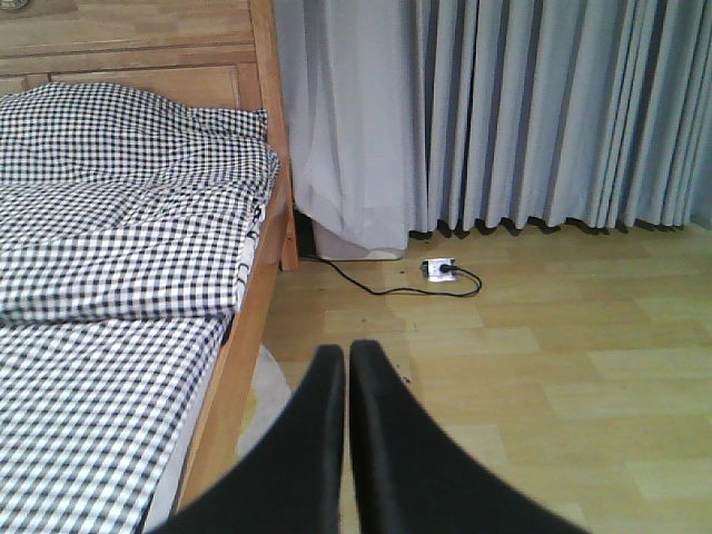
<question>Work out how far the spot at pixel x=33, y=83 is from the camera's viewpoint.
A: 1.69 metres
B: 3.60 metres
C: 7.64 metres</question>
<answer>A</answer>
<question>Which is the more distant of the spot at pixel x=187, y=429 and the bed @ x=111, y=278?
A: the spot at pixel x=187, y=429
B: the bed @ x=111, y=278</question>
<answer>B</answer>
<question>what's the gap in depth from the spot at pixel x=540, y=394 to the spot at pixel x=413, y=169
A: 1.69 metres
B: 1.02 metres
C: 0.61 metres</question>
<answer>C</answer>
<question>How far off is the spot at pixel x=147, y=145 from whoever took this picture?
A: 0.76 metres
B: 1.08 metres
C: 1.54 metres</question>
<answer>C</answer>
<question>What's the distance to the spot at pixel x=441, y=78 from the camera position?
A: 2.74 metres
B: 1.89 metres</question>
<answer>B</answer>
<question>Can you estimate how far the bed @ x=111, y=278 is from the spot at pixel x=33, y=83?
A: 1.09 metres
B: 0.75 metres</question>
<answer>A</answer>
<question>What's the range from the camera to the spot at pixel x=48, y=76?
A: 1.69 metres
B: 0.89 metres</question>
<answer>A</answer>
